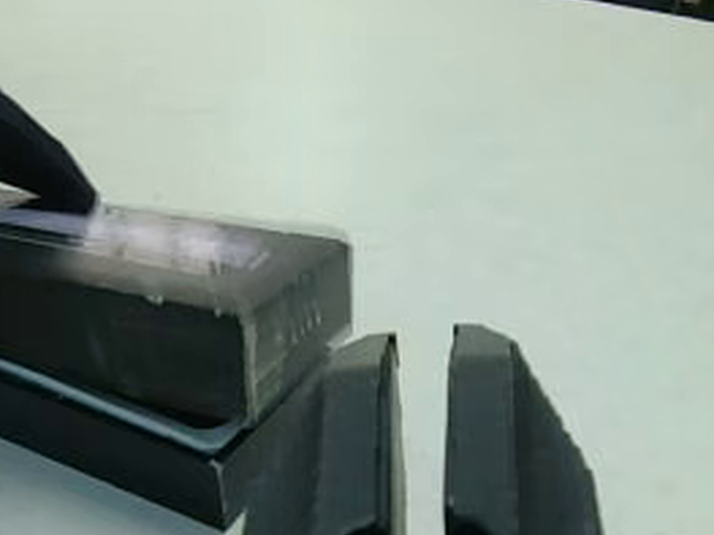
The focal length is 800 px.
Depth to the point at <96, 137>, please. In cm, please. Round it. about 36 centimeters
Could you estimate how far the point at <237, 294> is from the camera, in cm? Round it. about 17 centimeters
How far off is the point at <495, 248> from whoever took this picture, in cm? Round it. about 29 centimeters
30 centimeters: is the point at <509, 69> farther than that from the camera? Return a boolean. true
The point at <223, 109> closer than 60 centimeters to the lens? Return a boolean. true
